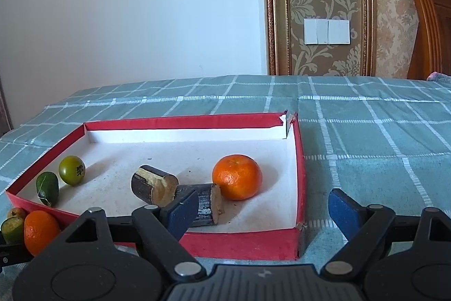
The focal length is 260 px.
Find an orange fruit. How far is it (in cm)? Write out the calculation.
Position in the image: (238, 176)
Endpoints: (223, 157), (252, 196)
Apparent span = sqrt((252 - 223)**2 + (196 - 157)**2) = 49 px
True span ~ 4.3 cm
Distance = focal length * true span / apparent span = 260 * 4.3 / 49 = 22.8 cm
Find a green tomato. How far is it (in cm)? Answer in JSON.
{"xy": [72, 167], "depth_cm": 23.0}
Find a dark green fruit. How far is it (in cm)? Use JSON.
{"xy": [47, 181], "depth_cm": 20.1}
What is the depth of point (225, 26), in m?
0.836
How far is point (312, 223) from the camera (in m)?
0.199
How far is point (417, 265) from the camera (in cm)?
5.2
